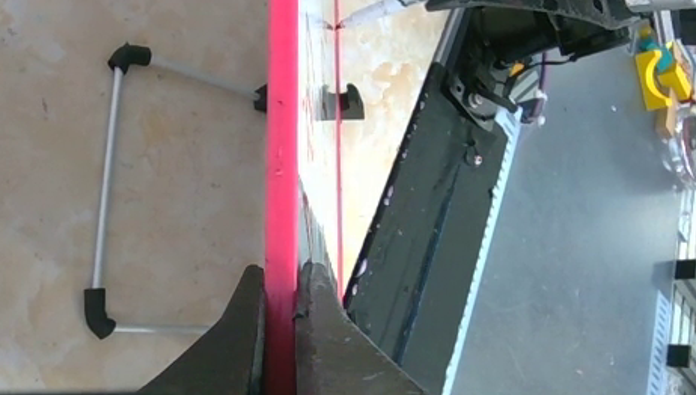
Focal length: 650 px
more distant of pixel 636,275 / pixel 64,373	pixel 636,275
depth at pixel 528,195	651mm
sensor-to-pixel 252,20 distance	424mm
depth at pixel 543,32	575mm
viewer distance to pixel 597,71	820mm
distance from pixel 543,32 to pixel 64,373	466mm
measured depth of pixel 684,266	892mm
